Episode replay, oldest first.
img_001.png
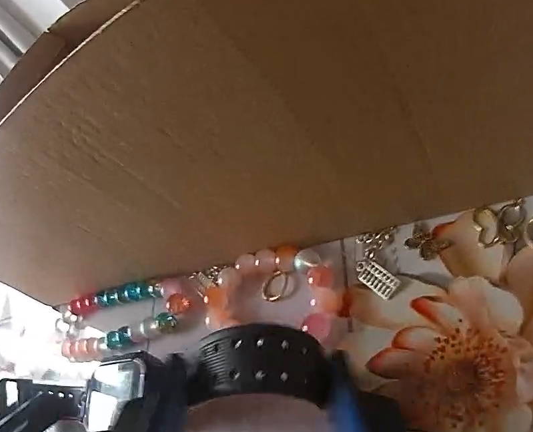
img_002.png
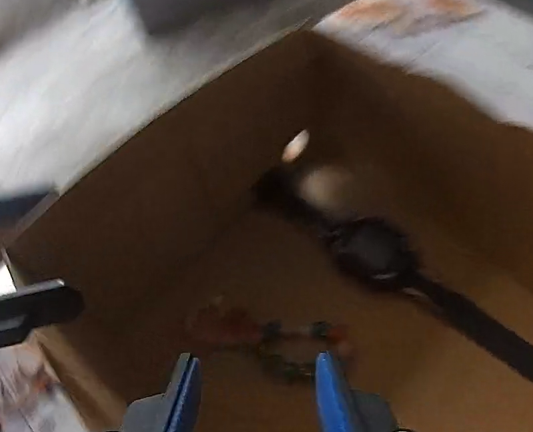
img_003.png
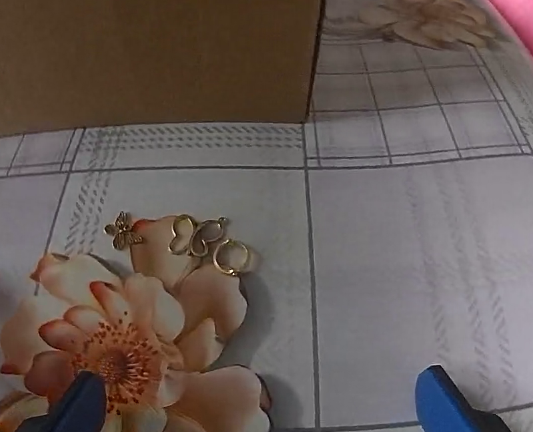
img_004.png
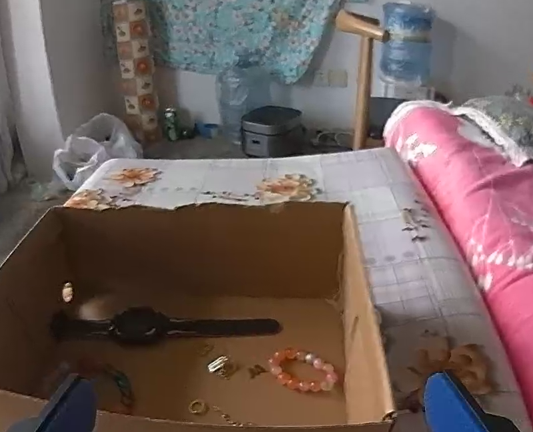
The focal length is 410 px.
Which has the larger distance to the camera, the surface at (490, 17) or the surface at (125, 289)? The surface at (490, 17).
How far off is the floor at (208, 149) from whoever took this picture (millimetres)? Approx. 2018mm.
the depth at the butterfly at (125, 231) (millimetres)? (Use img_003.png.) Approx. 146mm.
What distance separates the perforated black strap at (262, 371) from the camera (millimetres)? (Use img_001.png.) Approx. 102mm.
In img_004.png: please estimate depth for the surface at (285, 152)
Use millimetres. Approx. 1862mm.
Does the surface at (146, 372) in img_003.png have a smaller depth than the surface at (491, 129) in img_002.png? Yes.
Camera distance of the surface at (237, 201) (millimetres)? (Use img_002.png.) Approx. 280mm.
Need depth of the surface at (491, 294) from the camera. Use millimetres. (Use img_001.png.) Approx. 111mm.
